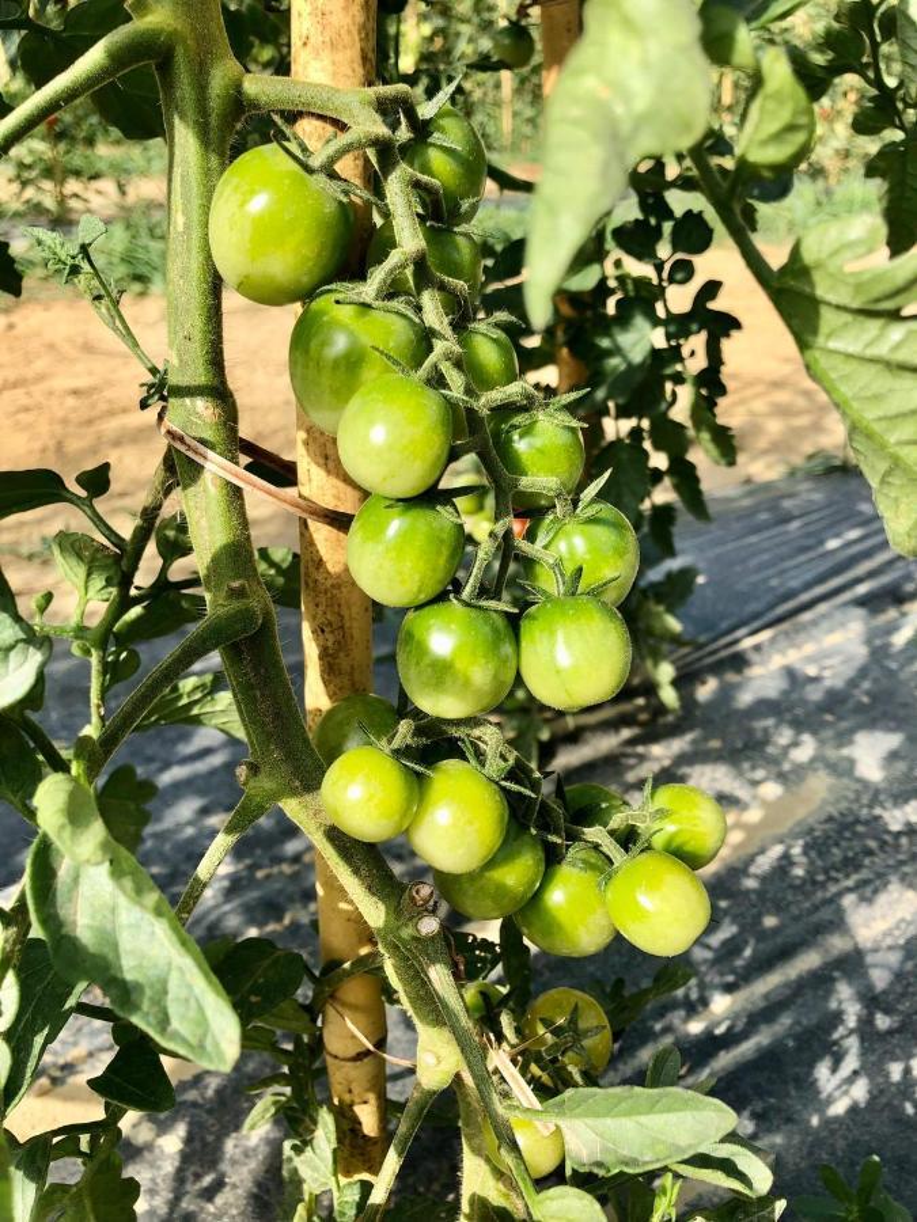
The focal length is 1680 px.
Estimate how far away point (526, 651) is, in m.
0.371
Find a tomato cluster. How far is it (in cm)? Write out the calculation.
Position in the image: (447, 595)
Endpoints: (284, 147), (602, 1059)
Size in the image = sqrt((602 - 284)^2 + (1059 - 147)^2) = 966 px
Real size ≈ 21.3 cm
Distance = focal length * real size / size in the image = 1680 * 21.3 / 966 = 37.0 cm
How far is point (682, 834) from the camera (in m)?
0.412
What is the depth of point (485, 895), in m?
0.396
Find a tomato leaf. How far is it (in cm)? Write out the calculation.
Position in the image: (127, 944)
Endpoints: (42, 805), (230, 1066)
Size in the image = sqrt((230 - 42)^2 + (1066 - 805)^2) = 322 px
Real size ≈ 5.9 cm
Distance = focal length * real size / size in the image = 1680 * 5.9 / 322 = 30.8 cm
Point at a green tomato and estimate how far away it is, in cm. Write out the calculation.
Position in the image: (277, 228)
Endpoints: (243, 152), (306, 296)
Size in the image = sqrt((306 - 243)^2 + (296 - 152)^2) = 157 px
Real size ≈ 3.3 cm
Distance = focal length * real size / size in the image = 1680 * 3.3 / 157 = 35.3 cm
